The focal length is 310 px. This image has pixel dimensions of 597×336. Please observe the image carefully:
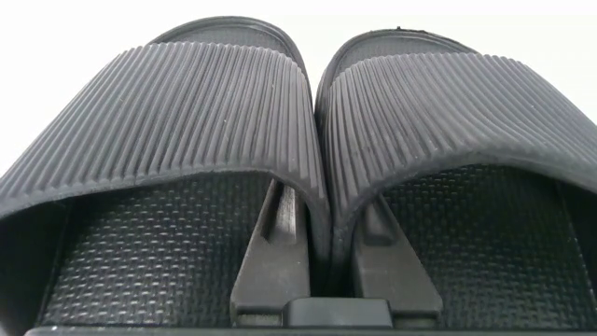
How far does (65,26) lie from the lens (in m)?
0.225

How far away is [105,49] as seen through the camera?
0.237 meters

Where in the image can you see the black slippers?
(187, 121)

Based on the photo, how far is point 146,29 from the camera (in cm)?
23.0

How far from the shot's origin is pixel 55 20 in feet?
0.729
